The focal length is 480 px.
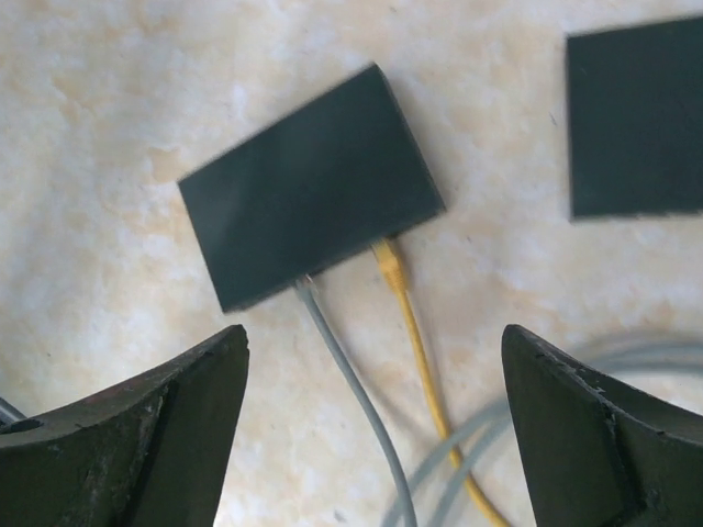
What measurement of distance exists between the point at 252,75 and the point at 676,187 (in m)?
0.280

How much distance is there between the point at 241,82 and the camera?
0.349 meters

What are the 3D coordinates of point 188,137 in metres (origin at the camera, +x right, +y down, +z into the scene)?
(-0.121, -0.094, 0.365)

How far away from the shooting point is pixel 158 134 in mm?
376

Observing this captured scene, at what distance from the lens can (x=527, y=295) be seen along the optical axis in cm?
27.1

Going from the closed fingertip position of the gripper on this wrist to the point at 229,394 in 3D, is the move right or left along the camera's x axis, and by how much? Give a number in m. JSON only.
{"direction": "left", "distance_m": 0.040}

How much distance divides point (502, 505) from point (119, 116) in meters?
0.395

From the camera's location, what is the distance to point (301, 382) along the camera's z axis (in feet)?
1.059

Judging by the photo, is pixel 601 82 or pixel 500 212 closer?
pixel 601 82

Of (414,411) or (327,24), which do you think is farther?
(327,24)

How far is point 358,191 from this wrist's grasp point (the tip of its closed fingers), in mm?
152

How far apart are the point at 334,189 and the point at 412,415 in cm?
14.8

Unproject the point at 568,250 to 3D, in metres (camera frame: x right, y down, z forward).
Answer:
(0.124, -0.007, 0.263)

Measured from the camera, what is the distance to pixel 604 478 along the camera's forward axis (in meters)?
0.076

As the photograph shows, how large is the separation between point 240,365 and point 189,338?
0.783 feet

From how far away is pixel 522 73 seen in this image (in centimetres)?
27.6

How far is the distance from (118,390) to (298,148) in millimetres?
229

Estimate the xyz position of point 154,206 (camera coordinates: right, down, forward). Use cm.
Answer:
(-15.0, -4.3, 37.4)

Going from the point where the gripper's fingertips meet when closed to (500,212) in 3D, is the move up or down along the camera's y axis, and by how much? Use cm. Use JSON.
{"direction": "up", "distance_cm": 5.2}

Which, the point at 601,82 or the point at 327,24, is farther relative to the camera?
the point at 327,24

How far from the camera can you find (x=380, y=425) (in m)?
0.294

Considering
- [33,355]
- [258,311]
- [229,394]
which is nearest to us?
[229,394]

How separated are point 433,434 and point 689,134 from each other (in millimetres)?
216

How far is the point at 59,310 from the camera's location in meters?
0.407

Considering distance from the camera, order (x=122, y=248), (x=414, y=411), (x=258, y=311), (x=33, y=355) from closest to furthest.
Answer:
(x=414, y=411) → (x=258, y=311) → (x=122, y=248) → (x=33, y=355)

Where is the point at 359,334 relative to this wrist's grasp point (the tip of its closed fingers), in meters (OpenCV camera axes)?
(-0.002, 0.024, 0.160)

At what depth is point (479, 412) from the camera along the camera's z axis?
278 millimetres
